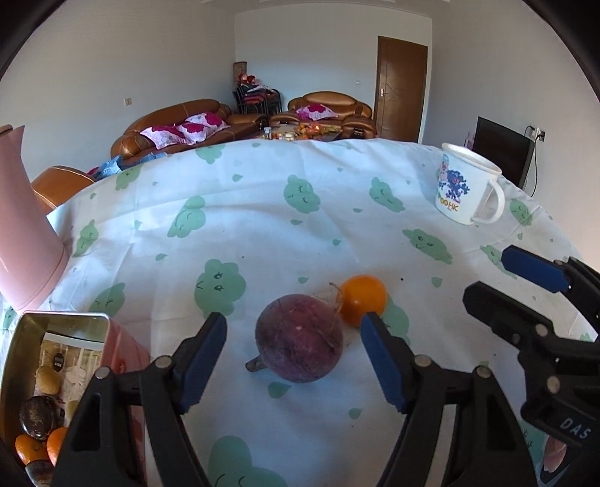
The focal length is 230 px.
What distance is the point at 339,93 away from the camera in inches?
116.81

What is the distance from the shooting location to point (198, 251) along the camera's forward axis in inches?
8.57

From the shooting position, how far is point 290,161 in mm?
297

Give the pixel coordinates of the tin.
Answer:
[56,360]

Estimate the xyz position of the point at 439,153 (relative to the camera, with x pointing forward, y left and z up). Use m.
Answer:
(0.338, -0.276, 0.194)

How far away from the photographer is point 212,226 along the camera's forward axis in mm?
246

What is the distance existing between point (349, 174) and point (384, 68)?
413.7 cm

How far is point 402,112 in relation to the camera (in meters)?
3.117

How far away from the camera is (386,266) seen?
19.9 cm

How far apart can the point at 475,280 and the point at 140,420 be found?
0.305m

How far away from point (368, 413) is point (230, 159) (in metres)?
0.315

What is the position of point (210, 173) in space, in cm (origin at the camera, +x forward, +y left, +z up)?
(27.9, 11.2, 11.1)

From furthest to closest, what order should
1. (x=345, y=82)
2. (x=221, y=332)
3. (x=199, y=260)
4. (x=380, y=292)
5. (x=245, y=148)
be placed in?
(x=345, y=82), (x=245, y=148), (x=199, y=260), (x=380, y=292), (x=221, y=332)

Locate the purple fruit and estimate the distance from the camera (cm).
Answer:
(299, 338), 10.4 cm

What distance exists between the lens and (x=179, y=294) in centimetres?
17.7

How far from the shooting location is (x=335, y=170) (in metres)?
0.301

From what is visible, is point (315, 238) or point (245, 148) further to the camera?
point (245, 148)

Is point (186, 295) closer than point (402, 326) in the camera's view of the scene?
No
